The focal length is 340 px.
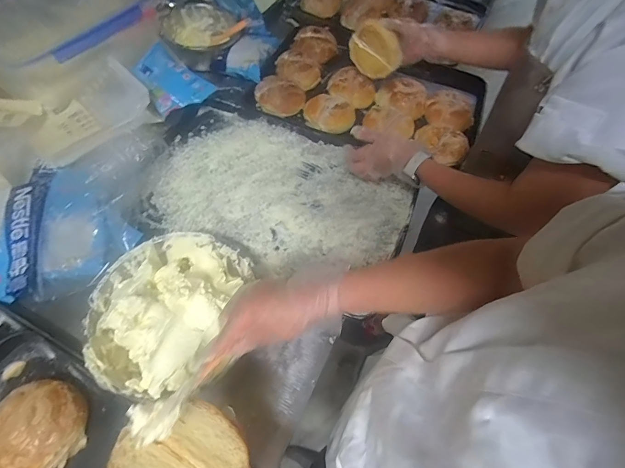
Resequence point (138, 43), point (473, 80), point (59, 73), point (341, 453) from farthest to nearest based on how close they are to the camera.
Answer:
point (473, 80)
point (138, 43)
point (59, 73)
point (341, 453)

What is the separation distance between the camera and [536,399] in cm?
21.3

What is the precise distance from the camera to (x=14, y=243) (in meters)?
0.612

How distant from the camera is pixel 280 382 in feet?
1.895

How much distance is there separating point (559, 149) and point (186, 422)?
1.655ft

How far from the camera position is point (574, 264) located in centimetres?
27.2

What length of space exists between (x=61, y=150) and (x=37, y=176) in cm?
7.2

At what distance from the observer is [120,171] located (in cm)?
71.9

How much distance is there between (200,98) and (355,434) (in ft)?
2.586

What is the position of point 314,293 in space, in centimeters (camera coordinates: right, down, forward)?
(0.2, 6.3, 36.4)

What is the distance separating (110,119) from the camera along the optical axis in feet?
2.804

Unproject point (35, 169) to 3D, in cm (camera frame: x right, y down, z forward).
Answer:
(-59.0, -13.8, 72.9)

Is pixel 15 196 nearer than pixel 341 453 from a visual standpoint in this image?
No

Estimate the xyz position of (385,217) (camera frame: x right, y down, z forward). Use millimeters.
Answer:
(160, -36, 748)

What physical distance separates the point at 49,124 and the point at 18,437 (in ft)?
2.043

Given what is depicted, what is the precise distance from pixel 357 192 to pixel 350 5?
795 millimetres

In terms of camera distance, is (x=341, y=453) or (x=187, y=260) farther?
(x=187, y=260)

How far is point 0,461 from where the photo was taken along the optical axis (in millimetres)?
445

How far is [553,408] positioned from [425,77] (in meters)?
1.048

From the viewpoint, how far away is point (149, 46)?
2.985 ft

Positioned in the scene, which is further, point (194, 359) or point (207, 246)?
point (207, 246)

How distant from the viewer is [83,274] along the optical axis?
24.89 inches

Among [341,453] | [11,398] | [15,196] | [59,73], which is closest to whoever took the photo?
[341,453]
